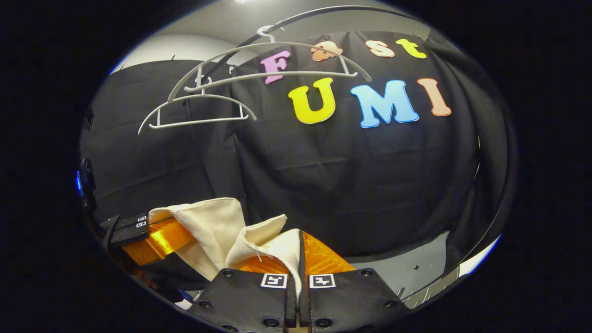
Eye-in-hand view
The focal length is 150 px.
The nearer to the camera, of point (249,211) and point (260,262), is point (260,262).
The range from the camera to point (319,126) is 82.7 cm.
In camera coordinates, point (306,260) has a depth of 9.0 cm.
